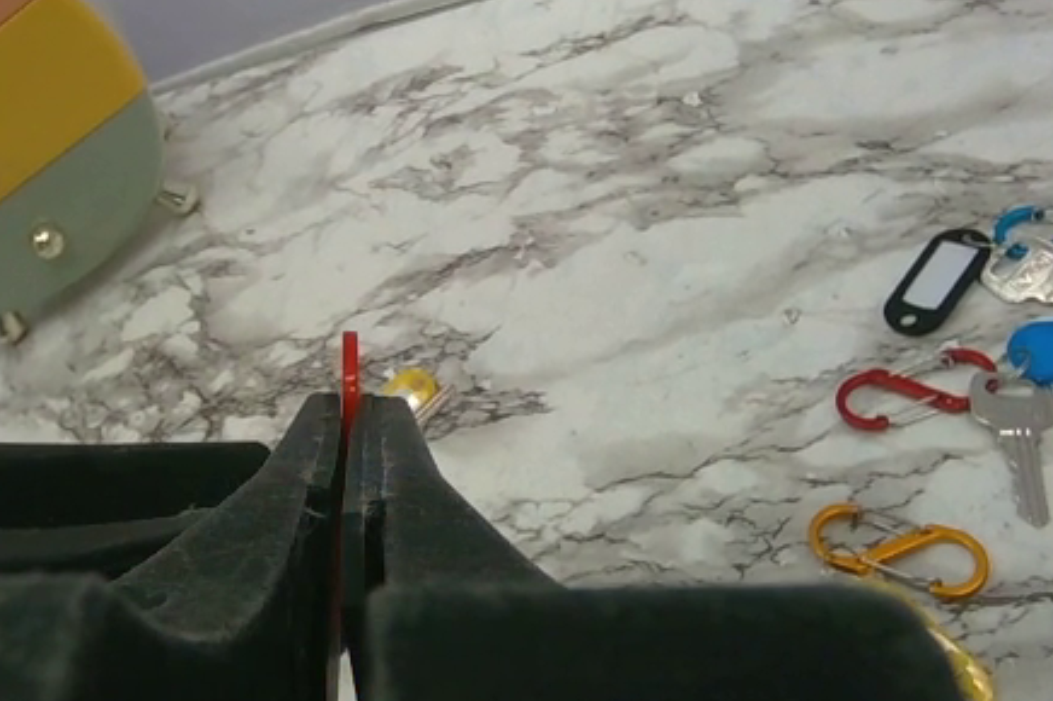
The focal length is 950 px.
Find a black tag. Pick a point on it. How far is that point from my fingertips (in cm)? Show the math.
Where the fingertips would meet: at (354, 414), depth ≈ 14.9 cm
Black tag: at (950, 267), depth ≈ 34.5 cm
Ahead = object depth − fingertip depth = 34.5 − 14.9 = 19.6 cm
Right of the fingertips ≈ 20.9 cm
Down from the fingertips ≈ -2.9 cm
Total distance = √(ahead² + right² + down²) = √(19.6² + 20.9² + (-2.9)²) = 28.8 cm
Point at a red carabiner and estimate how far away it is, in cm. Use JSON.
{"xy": [902, 383], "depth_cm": 32.5}
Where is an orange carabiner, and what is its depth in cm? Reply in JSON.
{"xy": [911, 540], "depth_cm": 29.4}
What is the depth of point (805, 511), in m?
0.321
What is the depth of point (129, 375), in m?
0.571
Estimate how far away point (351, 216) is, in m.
0.561
